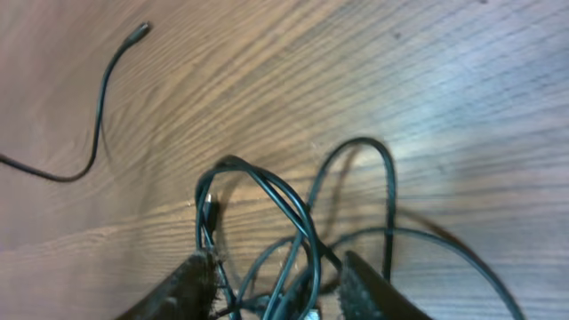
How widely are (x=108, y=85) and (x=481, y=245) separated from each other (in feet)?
1.248

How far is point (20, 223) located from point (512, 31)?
0.679 meters

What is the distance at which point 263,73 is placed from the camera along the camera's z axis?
0.721 ft

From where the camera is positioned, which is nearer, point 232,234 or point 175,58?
point 232,234

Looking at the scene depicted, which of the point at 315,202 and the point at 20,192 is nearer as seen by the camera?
the point at 315,202

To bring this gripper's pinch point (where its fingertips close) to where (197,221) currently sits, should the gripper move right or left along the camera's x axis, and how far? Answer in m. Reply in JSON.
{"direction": "left", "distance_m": 0.070}

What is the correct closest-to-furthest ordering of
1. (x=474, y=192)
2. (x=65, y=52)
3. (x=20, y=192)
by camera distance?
(x=474, y=192)
(x=65, y=52)
(x=20, y=192)

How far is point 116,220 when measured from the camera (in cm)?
33.2

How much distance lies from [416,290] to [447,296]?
0.052 feet

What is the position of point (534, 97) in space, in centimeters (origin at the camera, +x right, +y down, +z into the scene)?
(12.2, -2.9, 13.8)

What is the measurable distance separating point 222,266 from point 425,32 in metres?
0.226

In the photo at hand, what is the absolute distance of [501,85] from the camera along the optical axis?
145 millimetres

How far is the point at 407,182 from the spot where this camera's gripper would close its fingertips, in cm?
10.7

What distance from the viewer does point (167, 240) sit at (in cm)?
28.4

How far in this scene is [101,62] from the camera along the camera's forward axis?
0.342m

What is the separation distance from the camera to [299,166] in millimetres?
206

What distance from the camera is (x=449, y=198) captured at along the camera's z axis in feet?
0.517

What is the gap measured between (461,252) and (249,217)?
144mm

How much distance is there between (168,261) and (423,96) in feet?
0.871

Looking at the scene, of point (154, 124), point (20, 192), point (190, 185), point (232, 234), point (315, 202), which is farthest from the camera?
point (20, 192)

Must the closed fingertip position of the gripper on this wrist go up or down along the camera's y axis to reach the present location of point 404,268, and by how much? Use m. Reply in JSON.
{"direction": "down", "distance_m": 0.031}

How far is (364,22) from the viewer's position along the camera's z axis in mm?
180

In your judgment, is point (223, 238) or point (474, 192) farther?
point (223, 238)

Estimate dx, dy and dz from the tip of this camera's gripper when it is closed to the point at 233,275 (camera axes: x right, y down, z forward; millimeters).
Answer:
(-40, 63, 145)

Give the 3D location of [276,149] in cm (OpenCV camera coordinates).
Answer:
(-0.4, -0.6, 21.5)

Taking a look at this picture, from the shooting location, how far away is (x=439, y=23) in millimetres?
158

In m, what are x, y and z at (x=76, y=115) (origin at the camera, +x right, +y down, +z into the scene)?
(-0.272, -0.057, 0.378)
